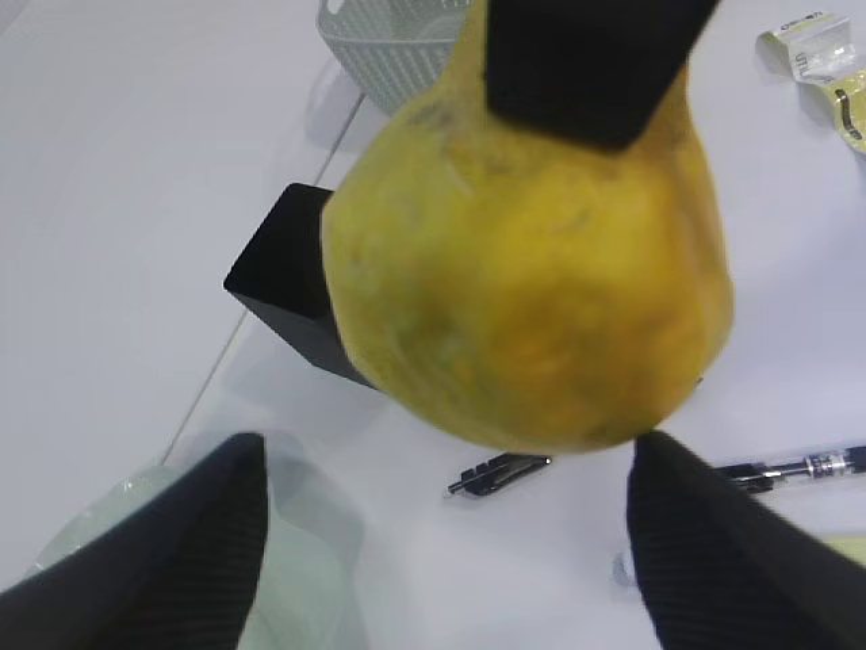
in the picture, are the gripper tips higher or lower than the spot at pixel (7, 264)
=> lower
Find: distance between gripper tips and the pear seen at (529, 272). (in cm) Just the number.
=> 5.3
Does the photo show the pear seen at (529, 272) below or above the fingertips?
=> above
